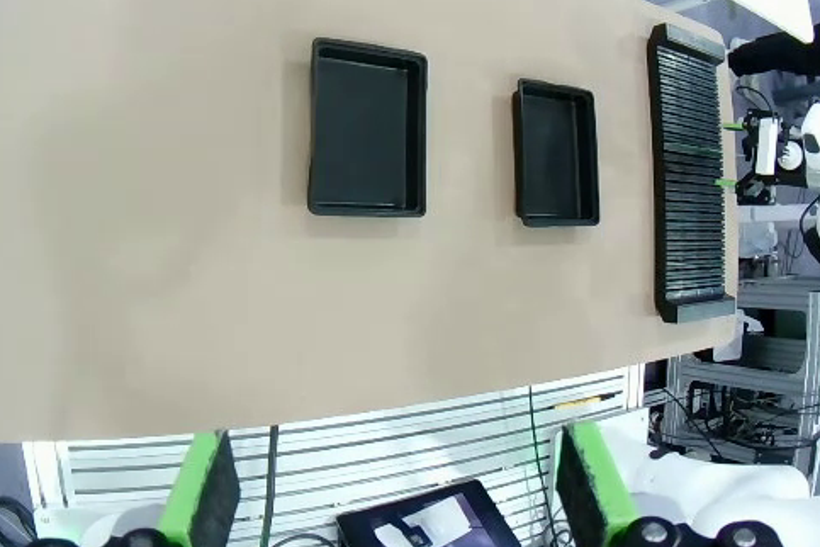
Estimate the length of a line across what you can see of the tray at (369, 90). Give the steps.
Real size: about 12.8 cm
Edges: (313, 127), (426, 128)
Size in pixels = sqrt((426 - 313)^2 + (128 - 127)^2) = 113 px
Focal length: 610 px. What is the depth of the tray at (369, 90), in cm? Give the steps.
Depth = focal length * real size / size in pixels = 610 * 12.8 / 113 = 69.1 cm
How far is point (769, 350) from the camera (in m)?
1.949
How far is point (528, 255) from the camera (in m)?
0.793
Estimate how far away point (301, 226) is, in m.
0.648
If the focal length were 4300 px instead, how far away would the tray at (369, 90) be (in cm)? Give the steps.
Depth = focal length * real size / size in pixels = 4300 * 12.8 / 113 = 487.1 cm
